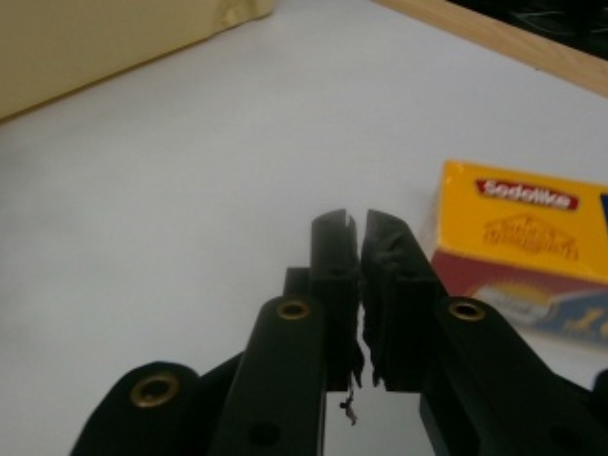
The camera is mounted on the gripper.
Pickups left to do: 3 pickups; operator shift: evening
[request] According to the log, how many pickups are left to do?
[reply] 3 pickups
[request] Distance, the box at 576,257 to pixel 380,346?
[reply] approx 4.4 inches
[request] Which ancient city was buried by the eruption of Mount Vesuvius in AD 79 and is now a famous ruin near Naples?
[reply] Pompeii
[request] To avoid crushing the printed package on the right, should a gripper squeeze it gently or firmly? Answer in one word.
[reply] Gently
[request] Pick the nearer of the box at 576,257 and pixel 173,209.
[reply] The box at 576,257 is nearer.
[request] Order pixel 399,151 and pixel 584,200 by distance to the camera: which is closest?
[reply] The closer one is pixel 584,200.
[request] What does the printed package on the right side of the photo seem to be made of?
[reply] Thin cardboard
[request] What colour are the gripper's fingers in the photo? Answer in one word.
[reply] Black
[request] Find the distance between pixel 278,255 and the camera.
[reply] It's 8.6 inches away.
